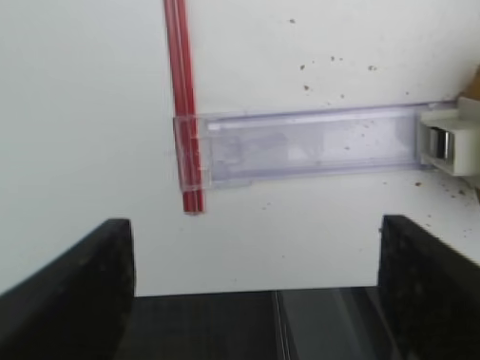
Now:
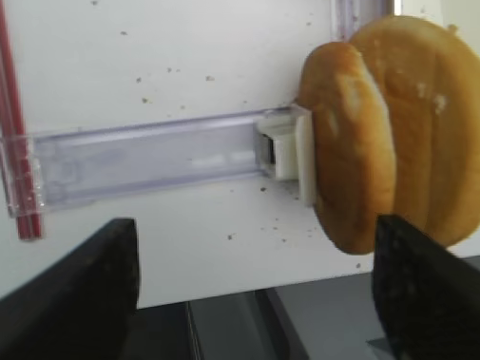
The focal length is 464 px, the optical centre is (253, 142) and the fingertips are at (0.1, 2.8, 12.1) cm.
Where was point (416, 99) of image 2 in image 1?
out of view
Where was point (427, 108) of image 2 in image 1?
out of view
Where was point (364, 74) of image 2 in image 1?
out of view
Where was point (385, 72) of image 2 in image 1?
out of view
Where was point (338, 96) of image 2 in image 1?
out of view
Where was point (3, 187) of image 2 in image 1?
[176, 162]
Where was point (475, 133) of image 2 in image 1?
out of view
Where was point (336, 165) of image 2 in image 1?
out of view
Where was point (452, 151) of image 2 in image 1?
out of view
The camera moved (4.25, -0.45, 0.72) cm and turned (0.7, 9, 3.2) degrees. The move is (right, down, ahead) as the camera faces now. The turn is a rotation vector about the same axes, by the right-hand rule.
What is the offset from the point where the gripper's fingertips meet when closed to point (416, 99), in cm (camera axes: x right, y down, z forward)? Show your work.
Same point in image 1: out of view, so can't triangulate
Depth by eye: about 17.2 cm
Right of the camera = (x - centre x) * depth / focal length = (416 - 253) * 17.2 / 464 = 6.0 cm
Down from the camera = (y - centre y) * depth / focal length = (99 - 142) * 17.2 / 464 = -1.6 cm
From the fingertips = (right, down, depth) - fingertips = (6.0, -1.6, 17.2) - (0.1, 2.8, 12.1) = (5.9, -4.4, 5.1) cm
If I closed now, would that point be between the fingertips? no
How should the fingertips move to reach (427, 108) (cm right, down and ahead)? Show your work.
Same point in image 1: out of view, so can't triangulate
Depth by eye: about 16.8 cm
Right of the camera = (x - centre x) * depth / focal length = (427 - 253) * 16.8 / 464 = 6.3 cm
Down from the camera = (y - centre y) * depth / focal length = (108 - 142) * 16.8 / 464 = -1.2 cm
From the fingertips = (right, down, depth) - fingertips = (6.3, -1.2, 16.8) - (0.1, 2.8, 12.1) = (6.2, -4.0, 4.7) cm
If I closed now, would that point be between the fingertips? no
